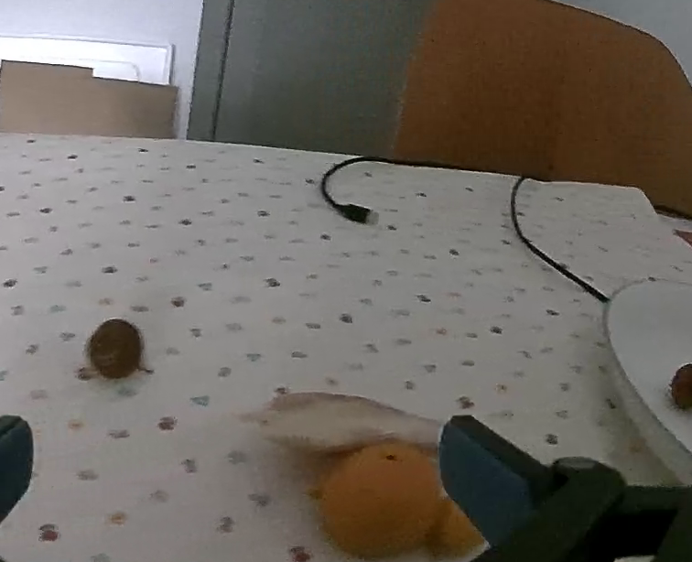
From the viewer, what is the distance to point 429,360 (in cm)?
34.4

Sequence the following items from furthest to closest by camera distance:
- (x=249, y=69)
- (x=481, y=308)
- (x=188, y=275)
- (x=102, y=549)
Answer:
(x=249, y=69)
(x=481, y=308)
(x=188, y=275)
(x=102, y=549)

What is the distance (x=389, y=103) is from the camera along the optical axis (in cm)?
175.9

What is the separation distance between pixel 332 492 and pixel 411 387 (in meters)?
0.103

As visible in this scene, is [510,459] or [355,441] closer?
[510,459]

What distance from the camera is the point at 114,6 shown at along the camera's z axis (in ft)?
4.856

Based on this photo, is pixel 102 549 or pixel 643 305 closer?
pixel 102 549

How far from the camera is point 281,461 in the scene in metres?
0.264

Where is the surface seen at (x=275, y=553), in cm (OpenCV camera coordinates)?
(-2.2, 9.5, 22.6)

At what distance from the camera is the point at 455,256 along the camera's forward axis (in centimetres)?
44.6

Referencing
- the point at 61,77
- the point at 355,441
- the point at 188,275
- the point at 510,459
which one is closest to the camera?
the point at 510,459

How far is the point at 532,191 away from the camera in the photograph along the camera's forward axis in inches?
22.78

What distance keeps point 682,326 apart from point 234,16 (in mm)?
1418

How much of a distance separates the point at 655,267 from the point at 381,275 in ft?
0.836

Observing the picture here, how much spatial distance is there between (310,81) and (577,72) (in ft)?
3.233

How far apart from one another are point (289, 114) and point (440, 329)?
1.429m

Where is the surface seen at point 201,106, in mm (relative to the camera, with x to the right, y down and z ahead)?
(-354, -437, 1643)

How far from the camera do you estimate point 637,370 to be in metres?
0.347

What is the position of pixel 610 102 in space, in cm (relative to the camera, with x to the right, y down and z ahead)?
(34.6, -22.3, 81.2)

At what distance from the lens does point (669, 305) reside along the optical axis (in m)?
0.395

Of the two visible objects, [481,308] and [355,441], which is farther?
[481,308]

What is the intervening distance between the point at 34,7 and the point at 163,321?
144.8 cm

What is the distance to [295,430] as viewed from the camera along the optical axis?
0.782 feet
